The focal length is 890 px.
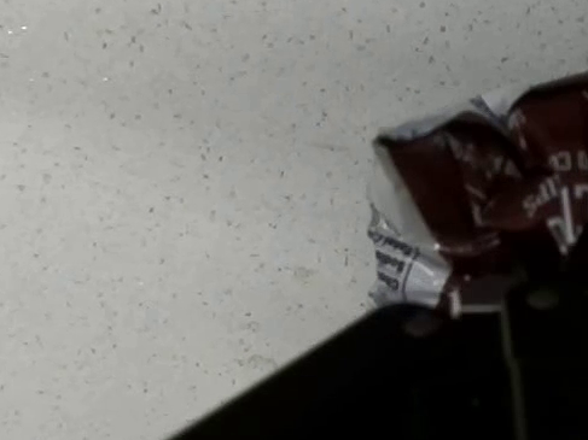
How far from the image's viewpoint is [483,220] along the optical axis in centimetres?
14.6

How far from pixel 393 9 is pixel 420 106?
47 mm

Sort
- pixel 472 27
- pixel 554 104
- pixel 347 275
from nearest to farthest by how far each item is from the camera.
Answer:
pixel 554 104 → pixel 472 27 → pixel 347 275

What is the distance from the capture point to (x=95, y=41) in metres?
0.408

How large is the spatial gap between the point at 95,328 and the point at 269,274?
0.322 feet

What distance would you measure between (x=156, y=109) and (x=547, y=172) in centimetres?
29.4

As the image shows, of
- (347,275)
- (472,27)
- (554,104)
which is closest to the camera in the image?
(554,104)

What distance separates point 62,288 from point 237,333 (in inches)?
3.59

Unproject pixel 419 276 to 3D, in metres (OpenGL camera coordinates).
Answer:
(0.022, -0.010, -0.151)

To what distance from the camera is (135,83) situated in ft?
1.356

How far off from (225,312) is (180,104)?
0.367 feet

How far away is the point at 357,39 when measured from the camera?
0.390m

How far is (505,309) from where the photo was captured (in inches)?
4.91

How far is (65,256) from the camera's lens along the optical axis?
45.7cm

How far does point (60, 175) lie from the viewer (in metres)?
0.439

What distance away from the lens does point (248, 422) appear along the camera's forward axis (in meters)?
0.103

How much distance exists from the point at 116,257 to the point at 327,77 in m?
0.143

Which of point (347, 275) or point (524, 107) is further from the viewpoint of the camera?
point (347, 275)

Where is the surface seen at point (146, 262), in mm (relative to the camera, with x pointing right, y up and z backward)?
(-72, -21, -453)

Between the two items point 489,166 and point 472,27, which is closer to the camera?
point 489,166

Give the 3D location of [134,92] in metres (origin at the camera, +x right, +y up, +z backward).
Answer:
(-0.073, 0.059, -0.415)

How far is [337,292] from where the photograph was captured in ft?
1.461

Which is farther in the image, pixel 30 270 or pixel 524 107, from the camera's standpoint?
pixel 30 270
